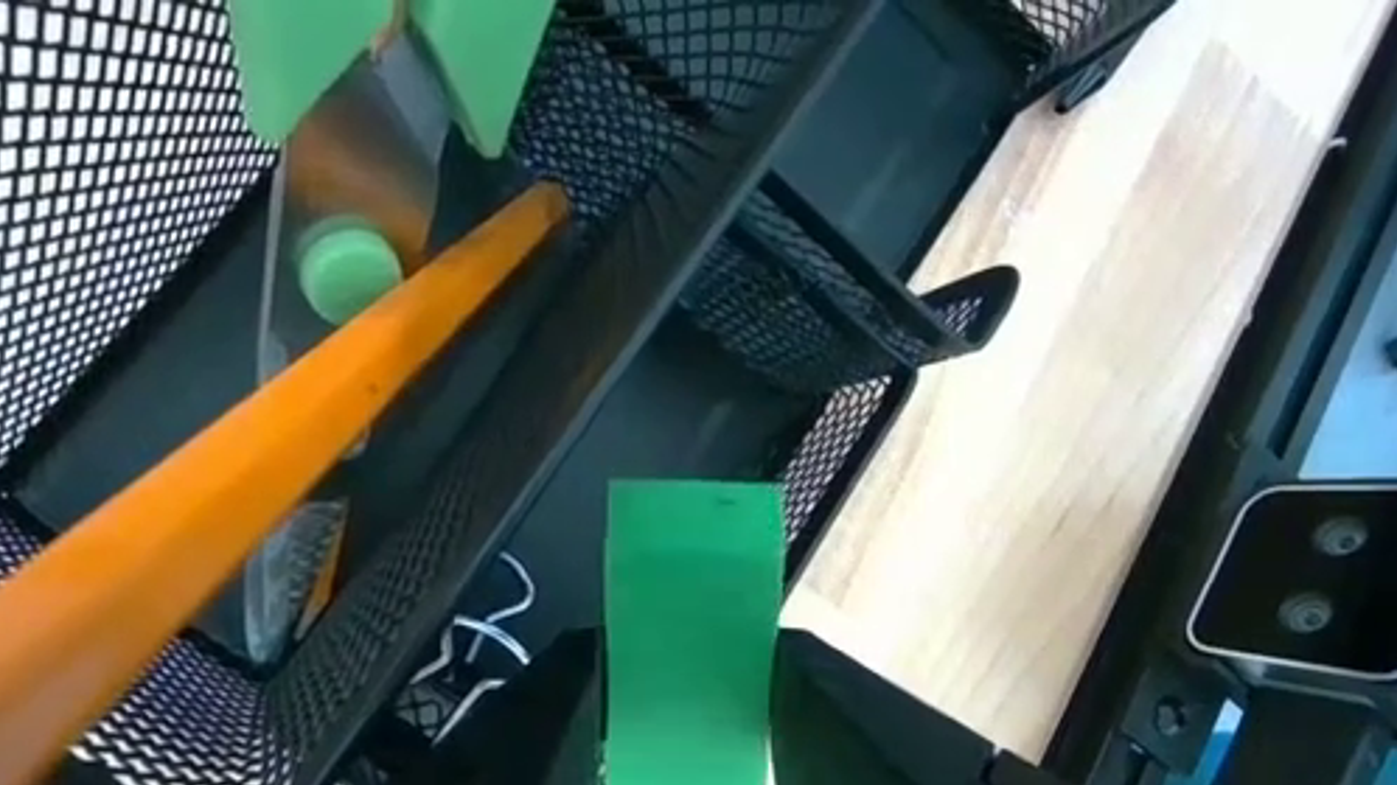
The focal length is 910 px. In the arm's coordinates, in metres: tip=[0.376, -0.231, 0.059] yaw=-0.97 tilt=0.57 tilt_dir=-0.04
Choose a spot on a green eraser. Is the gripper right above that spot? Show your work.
Green eraser: pixel (683, 727)
Where the gripper would land: (658, 672)
Error right in the image ~ 0.000 m
Error up in the image ~ -0.006 m
Image right, in the arm's axes = (cos(yaw), sin(yaw)) = (cos(-0.97), sin(-0.97)) = (0.565, -0.825)
Image up, in the arm's axes = (-sin(yaw), cos(yaw)) = (0.825, 0.565)
Move = error right * image right + error up * image up = 0.000 * (0.565, -0.825) + (-0.006) * (0.825, 0.565) = (-0.005, -0.003) m
Target = tip + move = (0.376, -0.231) + (-0.005, -0.003) = (0.371, -0.234) m
Distance to move = sqrt((-0.005)**2 + (-0.003)**2) = 0.006 m
Lined up (within 0.02 m)? 0.006 < 0.02, so yes
